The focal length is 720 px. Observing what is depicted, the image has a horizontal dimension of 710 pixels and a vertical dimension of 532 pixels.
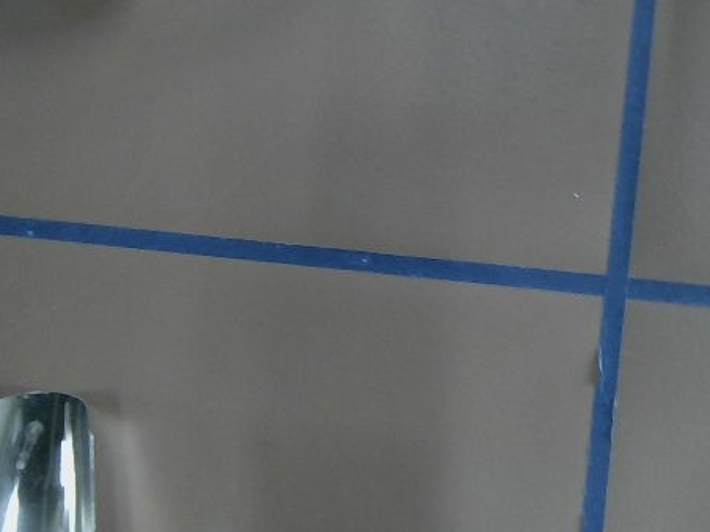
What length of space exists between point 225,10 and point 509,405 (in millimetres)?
246

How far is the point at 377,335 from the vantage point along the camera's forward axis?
1.175ft

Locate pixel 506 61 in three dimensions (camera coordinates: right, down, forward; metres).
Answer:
(0.076, -0.102, 0.356)

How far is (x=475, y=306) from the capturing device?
353mm

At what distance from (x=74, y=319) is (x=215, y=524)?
0.409 ft

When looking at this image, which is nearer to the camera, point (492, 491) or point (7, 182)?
point (492, 491)

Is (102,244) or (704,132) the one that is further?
(102,244)

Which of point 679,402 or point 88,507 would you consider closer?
point 679,402

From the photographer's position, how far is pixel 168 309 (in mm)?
371

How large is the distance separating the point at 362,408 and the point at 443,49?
18.4 cm

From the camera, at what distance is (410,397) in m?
0.35

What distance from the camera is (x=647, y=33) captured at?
13.72 inches

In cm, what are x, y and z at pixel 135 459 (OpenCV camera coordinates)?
(-10.8, 9.6, 36.9)

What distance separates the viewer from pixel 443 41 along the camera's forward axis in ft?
1.18

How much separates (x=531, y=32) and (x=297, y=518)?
267 millimetres

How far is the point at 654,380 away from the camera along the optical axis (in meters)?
0.34

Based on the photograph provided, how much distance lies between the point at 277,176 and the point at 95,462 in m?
0.17

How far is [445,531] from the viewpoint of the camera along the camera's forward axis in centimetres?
35.0

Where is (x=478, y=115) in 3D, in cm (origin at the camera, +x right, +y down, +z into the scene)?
(6.1, -7.5, 35.7)

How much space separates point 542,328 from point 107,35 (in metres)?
0.27

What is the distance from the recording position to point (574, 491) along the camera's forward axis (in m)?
0.34
